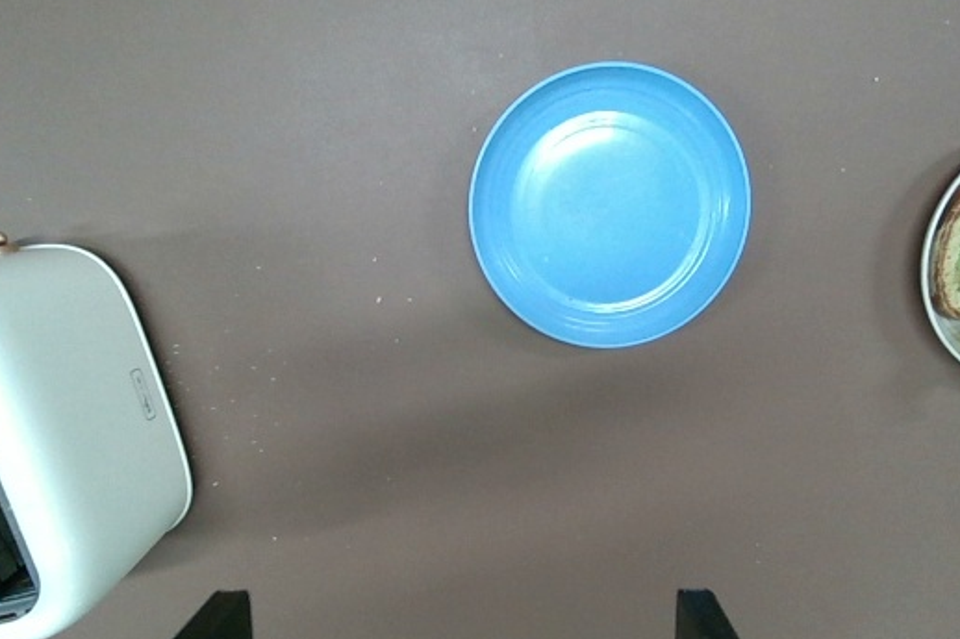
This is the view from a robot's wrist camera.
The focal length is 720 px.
Operator: From the camera's perspective, should a hand pushing the toaster sideways away from the gripper start on its right or left side? Answer in JSON.
Robot: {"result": "right"}
Operator: If I push the toaster from its right side, will it move toward the centre or away from the centre of the photo? Answer in JSON.
Robot: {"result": "away from the centre"}
